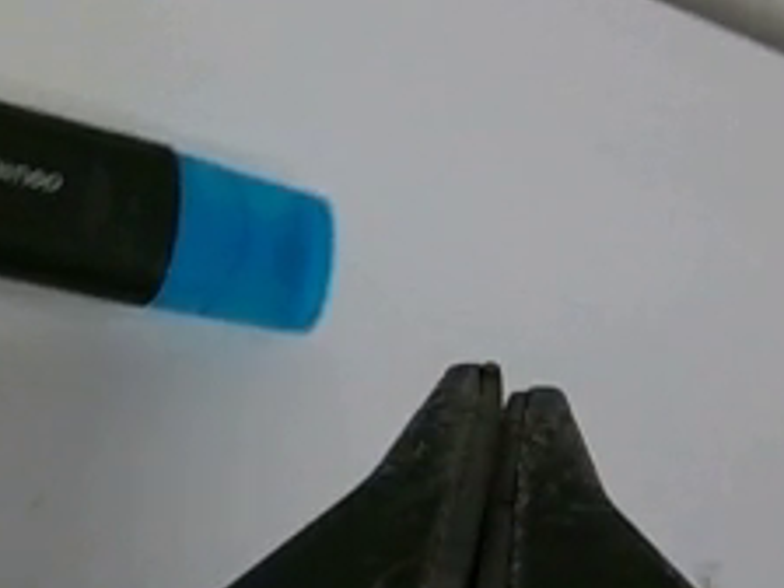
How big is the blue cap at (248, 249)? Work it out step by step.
Real size ≈ 2.4 cm
Endpoints: (235, 320), (261, 182)
Size in the image = √((261 - 235)² + (320 - 182)²) = 140 px
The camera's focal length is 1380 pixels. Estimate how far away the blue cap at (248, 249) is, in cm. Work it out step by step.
Distance = focal length × real size / size in the image = 1380 × 2.4 / 140 = 23.7 cm
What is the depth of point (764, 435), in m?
0.363
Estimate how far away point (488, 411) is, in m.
0.132
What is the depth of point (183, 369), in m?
0.236
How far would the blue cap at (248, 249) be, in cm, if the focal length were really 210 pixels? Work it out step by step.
Distance = focal length × real size / size in the image = 210 × 2.4 / 140 = 3.6 cm
